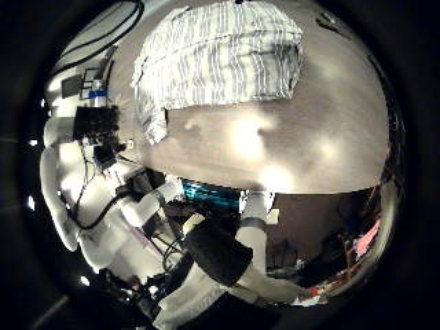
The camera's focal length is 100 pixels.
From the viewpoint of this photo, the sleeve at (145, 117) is 379 mm away.
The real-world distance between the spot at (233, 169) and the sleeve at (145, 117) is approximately 433 mm.
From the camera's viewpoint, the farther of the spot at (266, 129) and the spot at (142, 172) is the spot at (142, 172).
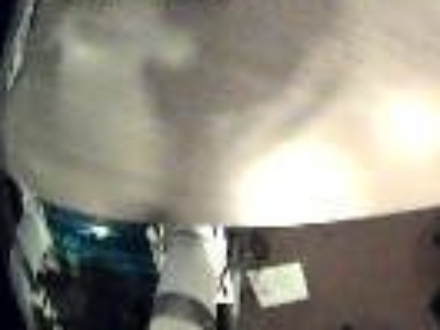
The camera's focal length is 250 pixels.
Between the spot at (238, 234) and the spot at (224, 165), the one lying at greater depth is the spot at (238, 234).
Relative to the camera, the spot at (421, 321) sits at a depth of 1513 mm.
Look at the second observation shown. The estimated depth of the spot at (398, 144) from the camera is 280 mm.
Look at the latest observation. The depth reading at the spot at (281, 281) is 1379 mm.
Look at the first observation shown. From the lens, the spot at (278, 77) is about 174 mm away.
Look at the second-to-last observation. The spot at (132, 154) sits 553 mm from the camera.
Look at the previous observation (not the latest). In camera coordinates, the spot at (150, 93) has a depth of 326 mm.
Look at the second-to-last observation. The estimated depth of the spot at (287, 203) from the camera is 1035 mm.
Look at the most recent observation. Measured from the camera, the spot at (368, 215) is 327 mm away.
